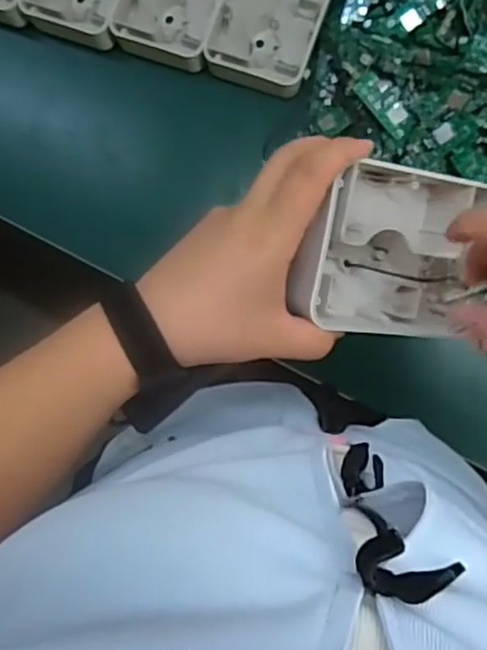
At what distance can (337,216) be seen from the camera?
0.360 m

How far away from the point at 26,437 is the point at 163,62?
1.398 ft

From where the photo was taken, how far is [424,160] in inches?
22.27

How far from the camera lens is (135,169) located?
66.1 centimetres

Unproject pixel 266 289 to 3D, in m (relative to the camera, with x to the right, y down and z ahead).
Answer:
(0.012, -0.020, 0.352)

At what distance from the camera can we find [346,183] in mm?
356

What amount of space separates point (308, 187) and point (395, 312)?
127 mm

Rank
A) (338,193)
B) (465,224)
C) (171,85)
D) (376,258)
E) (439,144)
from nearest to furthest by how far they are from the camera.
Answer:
(465,224)
(338,193)
(376,258)
(439,144)
(171,85)

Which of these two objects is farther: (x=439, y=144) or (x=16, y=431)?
(x=439, y=144)

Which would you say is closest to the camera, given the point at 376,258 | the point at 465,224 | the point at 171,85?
the point at 465,224

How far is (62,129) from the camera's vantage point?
0.645m

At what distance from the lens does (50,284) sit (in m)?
1.317

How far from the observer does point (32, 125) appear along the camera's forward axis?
0.645 meters

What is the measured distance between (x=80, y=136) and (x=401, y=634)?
57.1 centimetres

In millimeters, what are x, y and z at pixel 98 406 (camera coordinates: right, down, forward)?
(-79, 45, 346)

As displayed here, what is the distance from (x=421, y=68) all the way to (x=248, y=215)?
0.337 m

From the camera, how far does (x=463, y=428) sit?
26.71 inches

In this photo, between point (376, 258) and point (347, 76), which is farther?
point (347, 76)

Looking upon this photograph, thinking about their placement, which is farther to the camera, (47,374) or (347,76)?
(347,76)

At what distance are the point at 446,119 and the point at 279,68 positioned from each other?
0.165 metres

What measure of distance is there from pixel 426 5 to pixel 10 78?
41.1 cm

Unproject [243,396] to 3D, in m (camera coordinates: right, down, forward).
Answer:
(-0.001, 0.050, 0.451)

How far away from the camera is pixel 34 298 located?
1320 mm
